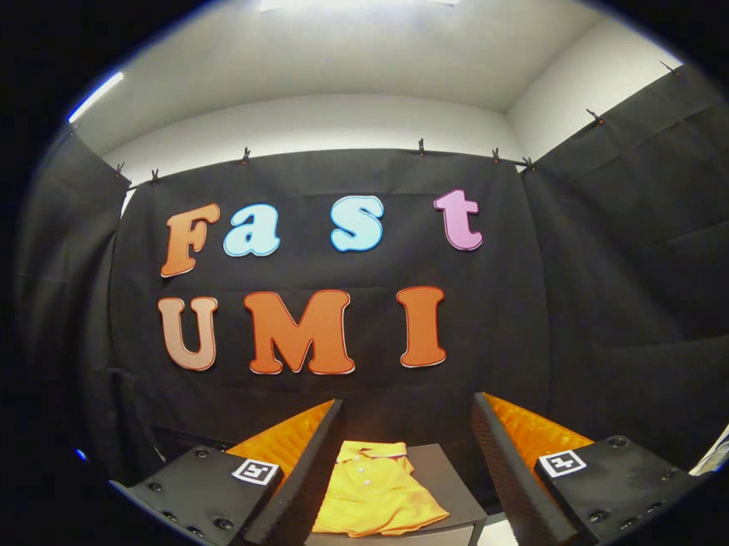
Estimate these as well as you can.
Calculate the distance from the spot at (500, 318) to the spot at (400, 140). In centimetres, please. 159.9
Calculate the distance from the spot at (376, 293) to the spot at (533, 382). In centimetres, please. 78.3
Calculate the distance from the spot at (383, 246) to the spot at (355, 313). In centimetres, please. 30.0
what depth is the spot at (500, 318) at
In centimetres, please. 91.9
how about the spot at (383, 246), is it farther than 200cm from the camera no
is the camera less than 200cm away from the spot at (533, 382) yes
